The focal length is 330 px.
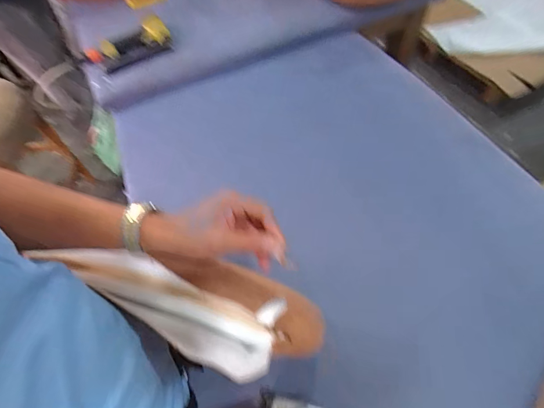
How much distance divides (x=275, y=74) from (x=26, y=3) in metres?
0.785

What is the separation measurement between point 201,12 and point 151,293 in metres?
0.987

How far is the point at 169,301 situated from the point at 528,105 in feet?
6.360

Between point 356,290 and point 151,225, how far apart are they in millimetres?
600

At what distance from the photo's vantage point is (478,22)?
1753mm

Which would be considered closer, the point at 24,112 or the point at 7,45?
the point at 7,45

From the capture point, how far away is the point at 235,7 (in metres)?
1.055

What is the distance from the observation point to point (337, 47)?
0.873 m

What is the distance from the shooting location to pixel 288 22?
0.940 m

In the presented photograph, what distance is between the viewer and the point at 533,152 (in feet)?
5.228

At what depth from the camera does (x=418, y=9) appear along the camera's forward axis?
3.153 ft

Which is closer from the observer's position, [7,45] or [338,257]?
[338,257]

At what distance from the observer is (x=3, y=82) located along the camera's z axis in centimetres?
133.0

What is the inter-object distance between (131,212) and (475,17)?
6.990 feet

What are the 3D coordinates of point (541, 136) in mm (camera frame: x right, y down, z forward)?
(1323, -329, 1571)

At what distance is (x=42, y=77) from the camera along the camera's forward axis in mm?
1110

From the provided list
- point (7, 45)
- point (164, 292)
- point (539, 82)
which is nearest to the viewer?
point (164, 292)

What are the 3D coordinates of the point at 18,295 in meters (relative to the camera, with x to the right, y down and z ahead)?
(-0.177, 0.065, 0.239)

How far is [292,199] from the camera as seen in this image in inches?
37.23

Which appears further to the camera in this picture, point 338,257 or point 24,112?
point 24,112

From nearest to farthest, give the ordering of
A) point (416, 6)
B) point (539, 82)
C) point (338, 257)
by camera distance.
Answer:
point (338, 257)
point (416, 6)
point (539, 82)

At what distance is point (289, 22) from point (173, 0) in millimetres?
427

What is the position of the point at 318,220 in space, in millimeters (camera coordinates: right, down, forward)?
(130, 48, 914)
